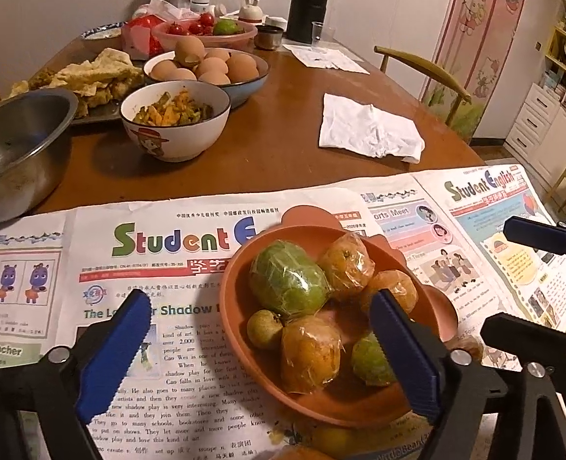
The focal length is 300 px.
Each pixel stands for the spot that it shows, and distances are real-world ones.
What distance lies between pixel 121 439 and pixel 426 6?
178.7 cm

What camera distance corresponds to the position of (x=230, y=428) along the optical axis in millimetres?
147

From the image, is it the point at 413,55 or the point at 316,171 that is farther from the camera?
the point at 413,55

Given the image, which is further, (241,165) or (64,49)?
(64,49)

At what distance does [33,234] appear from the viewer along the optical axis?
0.648ft

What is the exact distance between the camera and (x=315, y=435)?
0.458 ft

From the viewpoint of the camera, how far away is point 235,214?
0.249 metres

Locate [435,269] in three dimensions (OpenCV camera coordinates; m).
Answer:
(0.141, 0.037, 0.253)

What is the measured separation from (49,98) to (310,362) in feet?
1.172

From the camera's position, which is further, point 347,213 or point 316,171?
point 316,171

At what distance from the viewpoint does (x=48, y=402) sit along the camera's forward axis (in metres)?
0.048

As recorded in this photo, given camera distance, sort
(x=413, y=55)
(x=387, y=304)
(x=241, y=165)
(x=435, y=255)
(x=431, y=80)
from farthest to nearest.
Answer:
(x=431, y=80)
(x=413, y=55)
(x=241, y=165)
(x=435, y=255)
(x=387, y=304)

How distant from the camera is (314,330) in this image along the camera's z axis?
0.153 metres

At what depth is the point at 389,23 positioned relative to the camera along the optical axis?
1.134 m

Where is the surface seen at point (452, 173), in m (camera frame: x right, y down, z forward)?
(0.230, -0.073, 0.360)

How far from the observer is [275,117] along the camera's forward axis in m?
0.391

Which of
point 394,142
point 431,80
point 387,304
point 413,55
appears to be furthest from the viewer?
point 431,80

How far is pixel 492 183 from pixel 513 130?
295.8cm

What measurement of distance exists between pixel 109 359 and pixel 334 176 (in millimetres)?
286

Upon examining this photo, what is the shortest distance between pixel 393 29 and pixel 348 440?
1571 millimetres

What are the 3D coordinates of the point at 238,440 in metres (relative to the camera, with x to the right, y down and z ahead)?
(-0.023, 0.121, 0.143)

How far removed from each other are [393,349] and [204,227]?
17.8cm

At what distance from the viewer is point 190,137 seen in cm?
25.6
